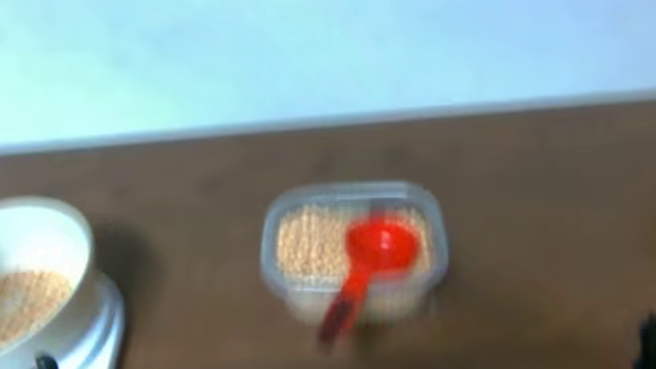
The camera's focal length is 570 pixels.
How far apart are pixel (84, 112) and pixel (544, 132) in real space, point to point (cm)? Roughly is fine. Don't use digits.
fifty-eight centimetres
How far apart are pixel (490, 254) and pixel (637, 228) in real space, point to point (cm)? Roughly is fine. Don't use digits.
sixteen centimetres
How far apart are pixel (44, 312) and pixel (261, 91) in real space, point to point (cm)? Roughly is fine. Don't use digits.
thirty-six centimetres
Pixel (84, 112) — depth (cm)? Roughly is fine. Don't use digits.
seventy-three centimetres
